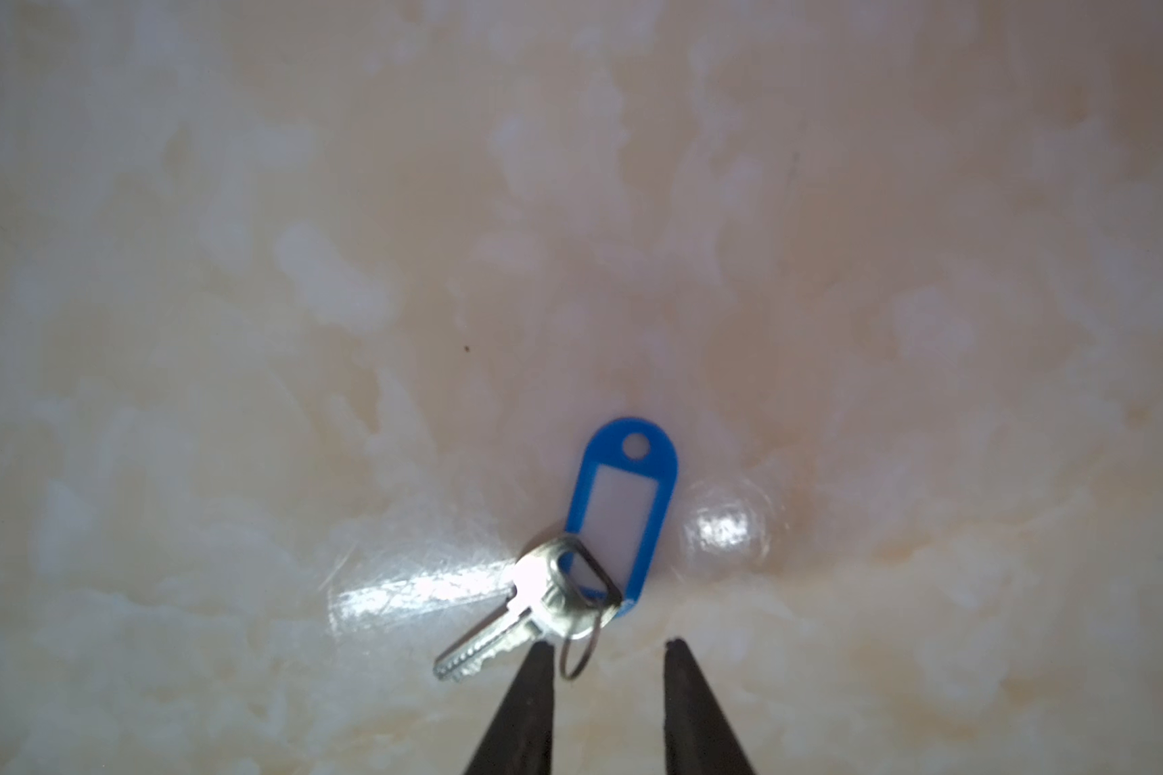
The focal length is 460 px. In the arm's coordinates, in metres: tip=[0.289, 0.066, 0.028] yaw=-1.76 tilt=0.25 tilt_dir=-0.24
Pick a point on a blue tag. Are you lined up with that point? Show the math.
Blue tag: pixel (625, 506)
Where the gripper would land: (601, 608)
Gap right in the picture ≈ 0.005 m
Gap up in the picture ≈ 0.024 m
Picture right, in the arm's axes = (cos(yaw), sin(yaw)) = (cos(-1.76), sin(-1.76)) = (-0.188, -0.982)
Picture up, in the arm's axes = (-sin(yaw), cos(yaw)) = (0.982, -0.188)
Move = gap right · picture right + gap up · picture up = 0.005 · (-0.188, -0.982) + 0.024 · (0.982, -0.188) = (0.023, -0.009) m
Target = tip + move = (0.289, 0.066) + (0.023, -0.009) = (0.312, 0.057) m
Distance to move = √(0.023² + (-0.009)²) = 0.025 m
Lined up (within 0.02 m)? 0.025 ≥ 0.02, so no
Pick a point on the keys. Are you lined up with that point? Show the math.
Keys: pixel (496, 637)
Where the gripper would land: (601, 608)
Gap right in the picture ≈ -0.027 m
Gap up in the picture ≈ -0.009 m
Picture right, in the arm's axes = (cos(yaw), sin(yaw)) = (cos(-1.76), sin(-1.76)) = (-0.188, -0.982)
Picture up, in the arm's axes = (-sin(yaw), cos(yaw)) = (0.982, -0.188)
Move = gap right · picture right + gap up · picture up = -0.027 · (-0.188, -0.982) + (-0.009) · (0.982, -0.188) = (-0.004, 0.028) m
Target = tip + move = (0.289, 0.066) + (-0.004, 0.028) = (0.285, 0.094) m
Distance to move = √((-0.004)² + 0.028²) = 0.028 m
Lined up (within 0.02 m)? 0.028 ≥ 0.02, so no
